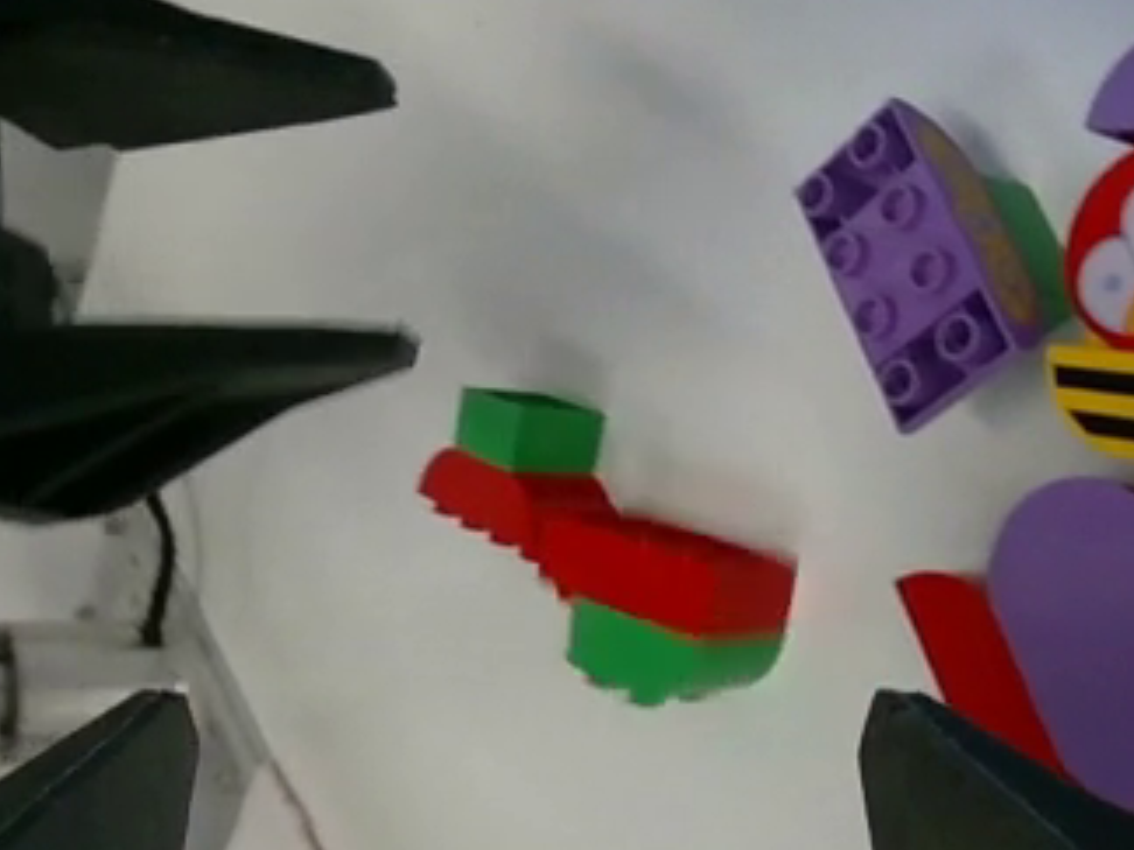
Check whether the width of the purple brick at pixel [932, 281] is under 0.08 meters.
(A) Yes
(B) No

A

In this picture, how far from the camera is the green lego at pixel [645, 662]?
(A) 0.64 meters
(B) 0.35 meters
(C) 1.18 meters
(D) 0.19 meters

B

